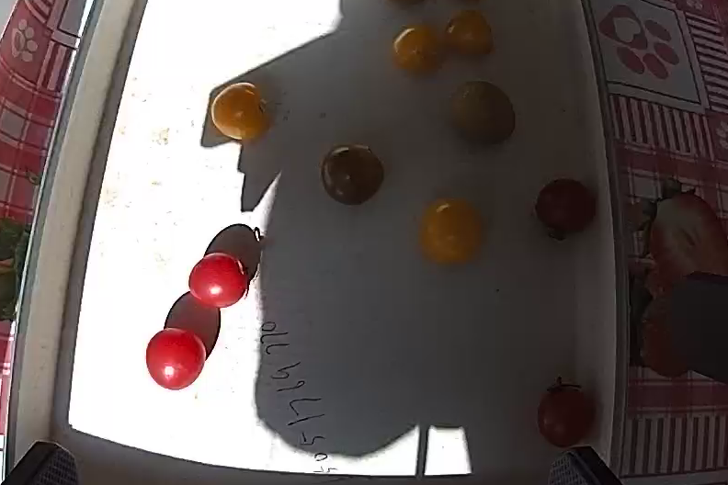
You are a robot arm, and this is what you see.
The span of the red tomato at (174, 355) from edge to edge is 2.0 cm.
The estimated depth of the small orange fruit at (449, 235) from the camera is 19.6 cm.
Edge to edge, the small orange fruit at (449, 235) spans 2.3 cm.
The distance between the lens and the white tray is 19.7 cm.
